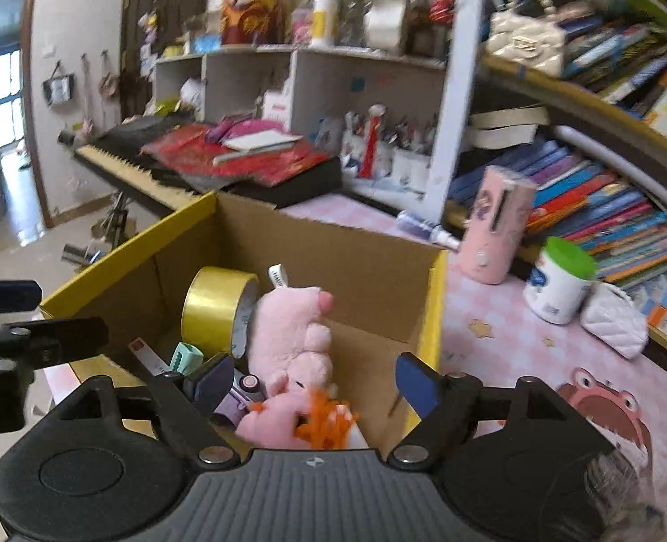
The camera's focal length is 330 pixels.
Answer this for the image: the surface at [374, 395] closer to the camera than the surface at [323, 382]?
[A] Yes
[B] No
[B] No
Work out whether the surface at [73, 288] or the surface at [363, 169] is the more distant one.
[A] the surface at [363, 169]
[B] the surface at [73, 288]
[A] the surface at [363, 169]
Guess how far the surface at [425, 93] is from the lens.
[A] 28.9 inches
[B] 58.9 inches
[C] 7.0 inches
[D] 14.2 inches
[A] 28.9 inches
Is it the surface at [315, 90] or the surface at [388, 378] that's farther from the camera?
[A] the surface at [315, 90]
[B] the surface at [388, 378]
[A] the surface at [315, 90]
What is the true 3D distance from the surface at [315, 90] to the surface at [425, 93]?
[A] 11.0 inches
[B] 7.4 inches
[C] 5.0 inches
[A] 11.0 inches
